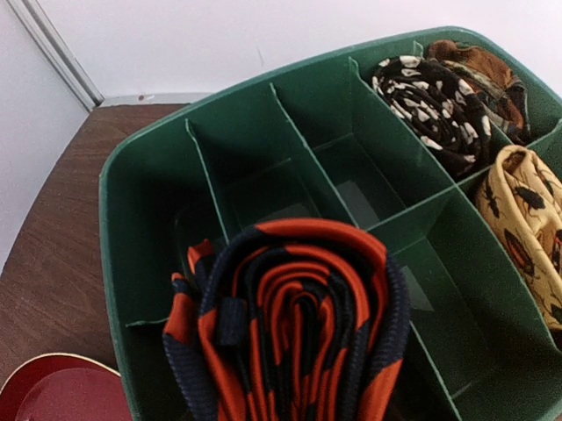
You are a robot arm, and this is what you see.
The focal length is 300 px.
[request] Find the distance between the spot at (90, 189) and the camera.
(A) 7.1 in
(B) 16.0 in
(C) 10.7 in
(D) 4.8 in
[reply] C
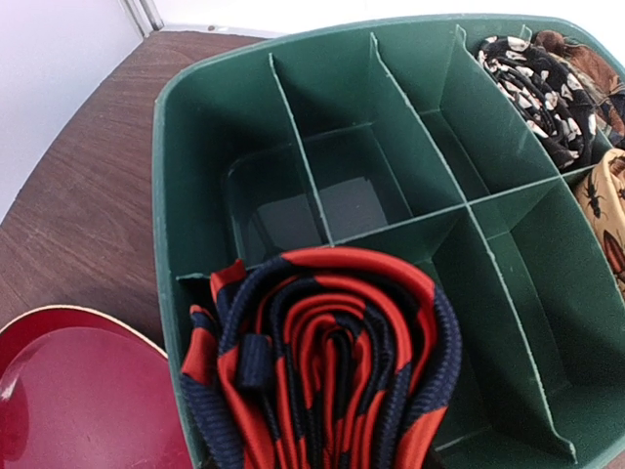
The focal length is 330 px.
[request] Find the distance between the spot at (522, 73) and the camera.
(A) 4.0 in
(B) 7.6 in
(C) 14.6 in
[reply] B
